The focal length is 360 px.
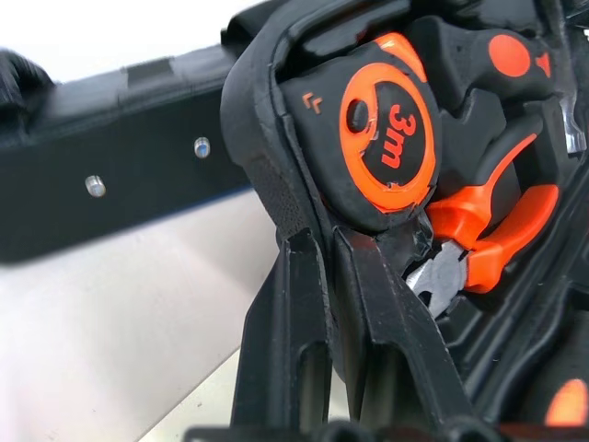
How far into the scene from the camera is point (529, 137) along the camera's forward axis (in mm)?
146

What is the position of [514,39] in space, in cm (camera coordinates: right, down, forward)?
(8.6, -7.2, 14.1)

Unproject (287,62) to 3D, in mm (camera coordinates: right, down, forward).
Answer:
(-2, -42, 95)

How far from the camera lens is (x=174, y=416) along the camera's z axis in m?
0.169

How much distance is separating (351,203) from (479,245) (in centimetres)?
6.8

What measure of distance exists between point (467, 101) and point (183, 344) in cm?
18.1

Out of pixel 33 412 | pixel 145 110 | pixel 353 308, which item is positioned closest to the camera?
pixel 353 308

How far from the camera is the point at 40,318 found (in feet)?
0.793

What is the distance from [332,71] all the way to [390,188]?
36mm

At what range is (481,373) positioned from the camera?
12.3 cm

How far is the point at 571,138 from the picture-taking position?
0.167 meters

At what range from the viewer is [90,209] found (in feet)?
0.909

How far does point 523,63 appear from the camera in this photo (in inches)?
5.57

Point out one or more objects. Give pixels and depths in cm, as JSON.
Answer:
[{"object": "orange-handled pliers", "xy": [479, 244], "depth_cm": 13.6}, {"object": "round orange-and-black tape measure", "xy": [386, 138], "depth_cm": 10.3}]

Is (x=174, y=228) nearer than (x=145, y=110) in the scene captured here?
No

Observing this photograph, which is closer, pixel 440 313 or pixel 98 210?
pixel 440 313

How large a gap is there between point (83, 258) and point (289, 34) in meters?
0.266

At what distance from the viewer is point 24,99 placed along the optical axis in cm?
25.8
